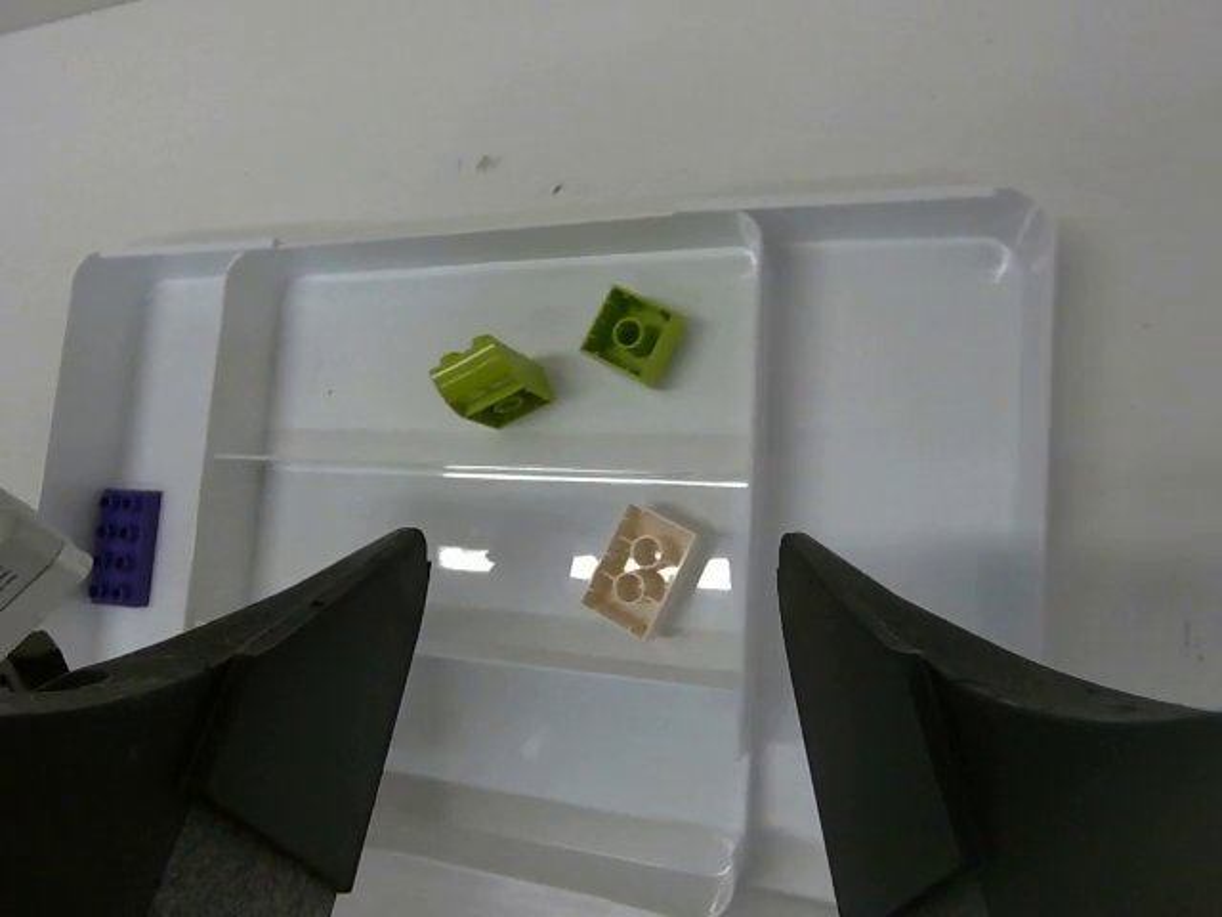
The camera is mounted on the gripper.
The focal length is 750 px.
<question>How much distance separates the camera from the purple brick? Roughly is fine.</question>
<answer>Around 398 millimetres.</answer>
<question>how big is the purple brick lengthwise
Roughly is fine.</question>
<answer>Around 61 millimetres.</answer>
